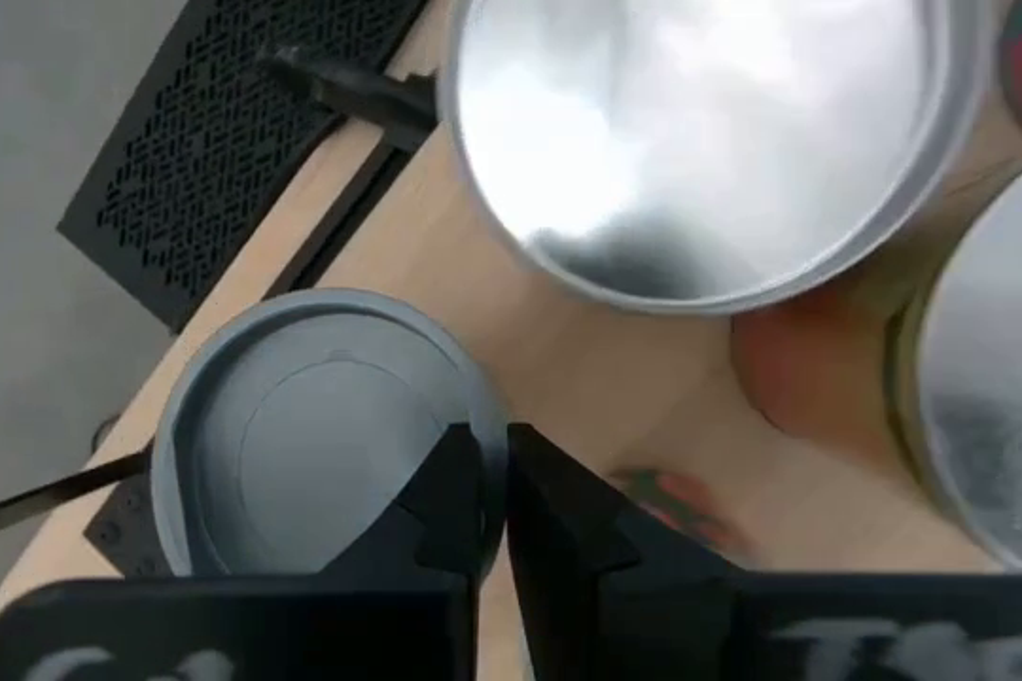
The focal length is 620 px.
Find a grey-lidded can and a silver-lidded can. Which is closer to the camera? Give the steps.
Grey-lidded can: pixel (303, 445), depth ≈ 11.8 cm
Silver-lidded can: pixel (703, 131), depth ≈ 8.0 cm
Depths: 8.0 < 11.8
Closer to the camera: silver-lidded can
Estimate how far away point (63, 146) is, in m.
1.204
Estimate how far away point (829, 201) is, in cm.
7.8
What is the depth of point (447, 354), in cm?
10.6
